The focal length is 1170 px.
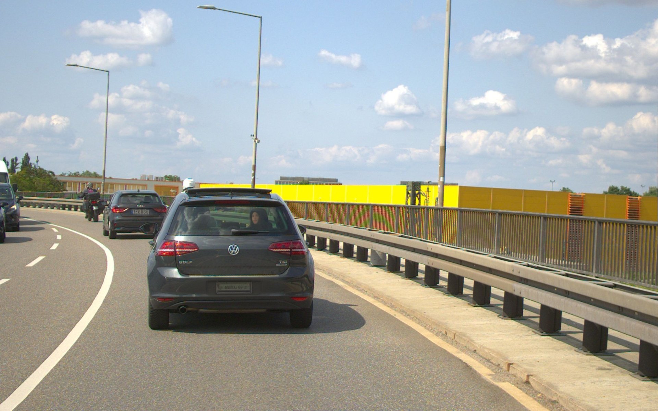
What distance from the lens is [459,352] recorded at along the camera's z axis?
35.1 feet

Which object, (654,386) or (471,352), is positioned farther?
(471,352)

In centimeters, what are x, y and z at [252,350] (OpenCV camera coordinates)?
(-69, 136, 1077)

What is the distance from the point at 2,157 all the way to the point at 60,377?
39.2 meters

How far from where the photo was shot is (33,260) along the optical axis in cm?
2254

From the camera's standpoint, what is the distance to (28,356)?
1019cm

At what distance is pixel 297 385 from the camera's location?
885 centimetres

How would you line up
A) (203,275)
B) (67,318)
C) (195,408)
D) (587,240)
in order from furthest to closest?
(587,240)
(67,318)
(203,275)
(195,408)

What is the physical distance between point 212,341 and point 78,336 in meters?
1.39

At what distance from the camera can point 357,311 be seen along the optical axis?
14146mm

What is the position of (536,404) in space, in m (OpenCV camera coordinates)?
(1.47, 1.42, 8.23)

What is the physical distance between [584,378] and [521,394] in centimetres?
53

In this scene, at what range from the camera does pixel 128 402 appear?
323 inches

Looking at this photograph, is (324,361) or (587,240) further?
(587,240)

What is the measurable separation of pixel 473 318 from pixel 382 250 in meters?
7.85

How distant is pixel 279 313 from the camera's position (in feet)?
37.2

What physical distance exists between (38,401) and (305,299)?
12.1 ft

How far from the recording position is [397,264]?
20.5m

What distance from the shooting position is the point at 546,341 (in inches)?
426

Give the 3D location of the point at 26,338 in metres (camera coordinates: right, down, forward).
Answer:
(-2.93, 1.33, 11.49)

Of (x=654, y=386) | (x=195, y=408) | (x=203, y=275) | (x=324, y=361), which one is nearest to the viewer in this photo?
(x=195, y=408)

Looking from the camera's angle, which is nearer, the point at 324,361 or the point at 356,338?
the point at 324,361

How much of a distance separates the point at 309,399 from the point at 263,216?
3267 millimetres
